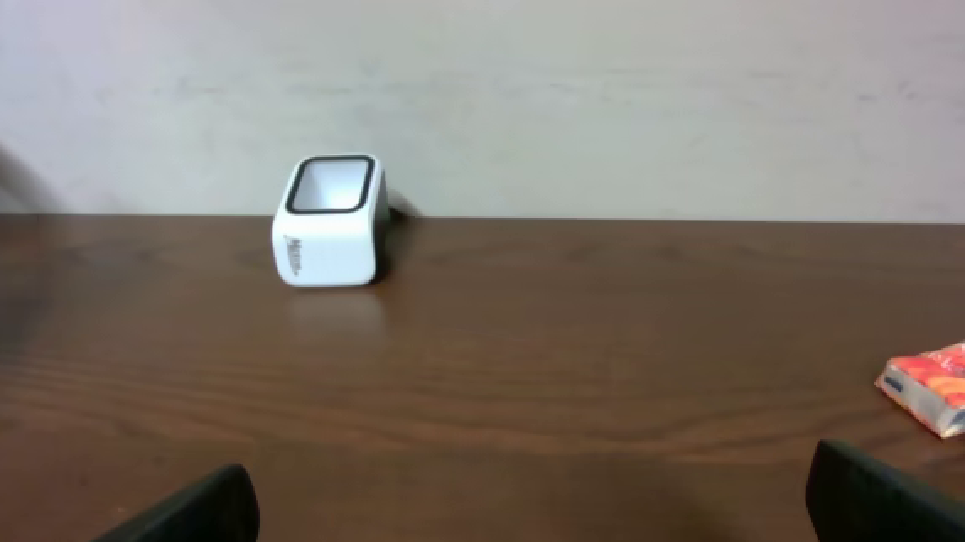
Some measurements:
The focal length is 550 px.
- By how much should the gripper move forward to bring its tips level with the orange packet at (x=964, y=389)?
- 19.5 cm
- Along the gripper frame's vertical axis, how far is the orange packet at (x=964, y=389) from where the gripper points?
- down 10.6 cm
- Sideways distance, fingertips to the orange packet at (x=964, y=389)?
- right 25.8 cm
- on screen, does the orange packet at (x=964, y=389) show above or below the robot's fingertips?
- above
